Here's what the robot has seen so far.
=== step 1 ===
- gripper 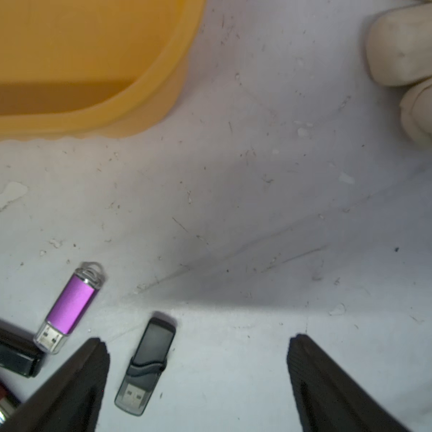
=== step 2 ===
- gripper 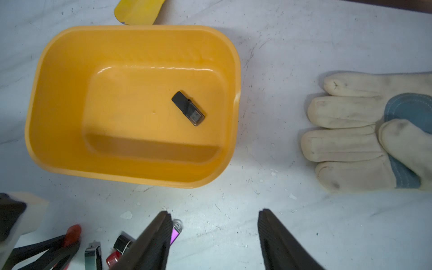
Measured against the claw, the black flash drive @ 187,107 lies left.
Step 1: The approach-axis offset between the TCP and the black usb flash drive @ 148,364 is 2.8 centimetres.
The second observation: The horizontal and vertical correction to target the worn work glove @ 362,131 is 18.8 centimetres to the right and 0.4 centimetres up.
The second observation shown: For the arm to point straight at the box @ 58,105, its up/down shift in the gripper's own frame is 2.8 centimetres up.
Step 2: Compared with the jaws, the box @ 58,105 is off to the left.
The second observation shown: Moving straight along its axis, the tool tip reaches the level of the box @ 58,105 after 13.2 centimetres.
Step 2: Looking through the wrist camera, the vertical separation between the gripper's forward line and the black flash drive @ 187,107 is 2.1 centimetres up.
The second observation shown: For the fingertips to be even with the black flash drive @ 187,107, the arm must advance 14.5 centimetres.
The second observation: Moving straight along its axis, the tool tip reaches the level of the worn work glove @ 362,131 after 11.1 centimetres.
